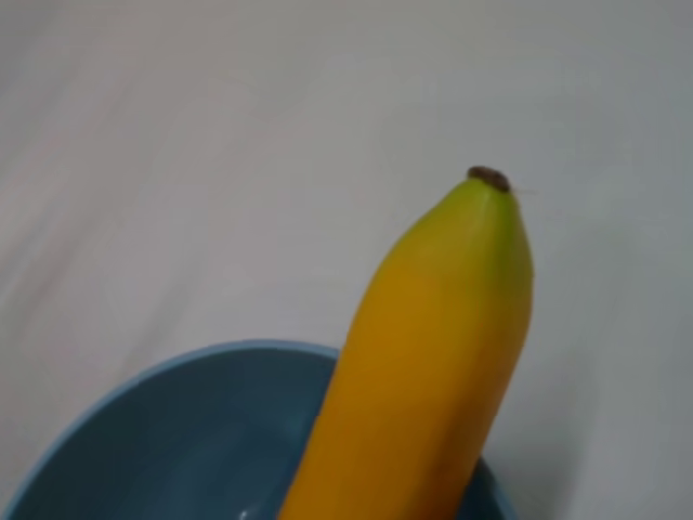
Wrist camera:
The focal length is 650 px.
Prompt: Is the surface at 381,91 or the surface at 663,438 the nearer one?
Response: the surface at 663,438

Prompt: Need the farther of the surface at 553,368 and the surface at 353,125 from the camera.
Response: the surface at 353,125

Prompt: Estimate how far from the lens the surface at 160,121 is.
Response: ~14.8in

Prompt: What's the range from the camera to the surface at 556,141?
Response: ~11.4in

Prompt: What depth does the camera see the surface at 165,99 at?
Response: ~15.2in

